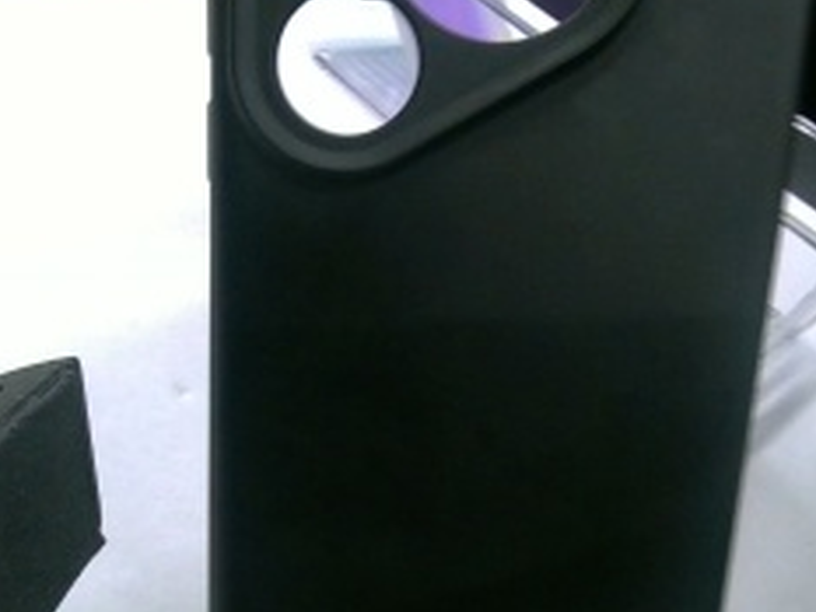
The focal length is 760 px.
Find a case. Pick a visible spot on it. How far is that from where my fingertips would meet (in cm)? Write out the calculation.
Where the fingertips would meet: pixel (456, 387), depth ≈ 11.2 cm
Case: pixel (488, 428), depth ≈ 9.9 cm
Forward = object depth - fingertip depth = 9.9 - 11.2 = -1.3 cm
Right of the fingertips ≈ 0.3 cm
Down from the fingertips ≈ 0.5 cm
Total distance = √(forward² + right² + down²) = √((-1.3)² + 0.3² + 0.5²) = 1.4 cm
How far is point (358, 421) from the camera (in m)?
0.099
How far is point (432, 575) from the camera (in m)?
0.102
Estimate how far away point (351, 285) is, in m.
0.095
